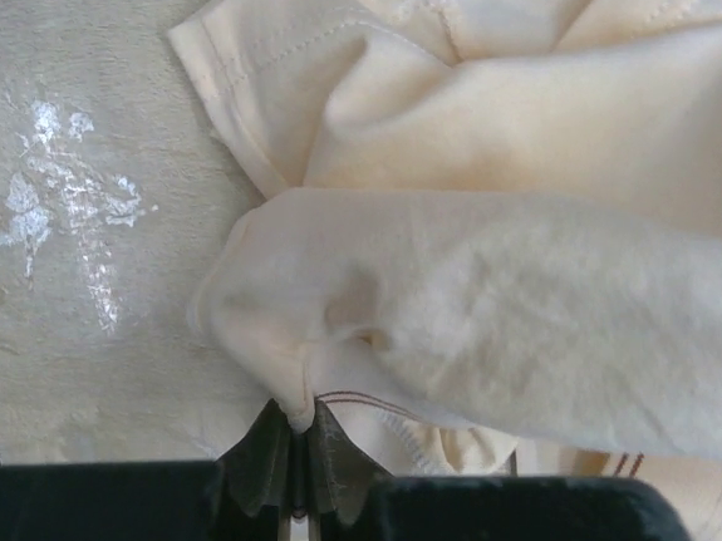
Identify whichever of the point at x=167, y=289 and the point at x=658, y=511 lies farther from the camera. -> The point at x=167, y=289.
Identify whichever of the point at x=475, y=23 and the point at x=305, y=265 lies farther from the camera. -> The point at x=475, y=23.
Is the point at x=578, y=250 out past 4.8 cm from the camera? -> Yes.
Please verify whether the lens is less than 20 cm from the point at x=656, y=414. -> Yes.
